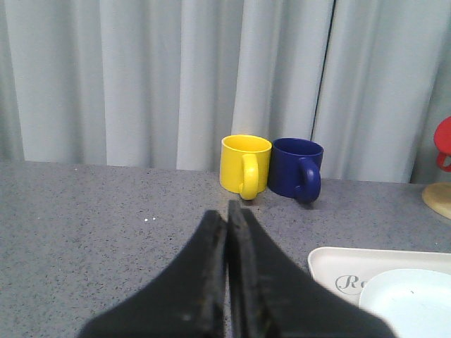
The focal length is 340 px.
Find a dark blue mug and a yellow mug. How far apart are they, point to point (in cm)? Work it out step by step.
Dark blue mug: at (297, 158), depth ~ 56.9 cm
Yellow mug: at (244, 153), depth ~ 57.1 cm
Gap across the image ~ 8.6 cm
Depth gap = 57.1 - 56.9 = 0.2 cm
Total distance = sqrt(gap across the image**2 + depth gap**2) = sqrt(8.6**2 + 0.2**2) = 8.6 cm
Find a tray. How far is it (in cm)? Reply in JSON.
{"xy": [342, 269], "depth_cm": 42.9}
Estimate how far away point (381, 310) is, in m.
0.370
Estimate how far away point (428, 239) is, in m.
0.506
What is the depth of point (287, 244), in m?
0.472
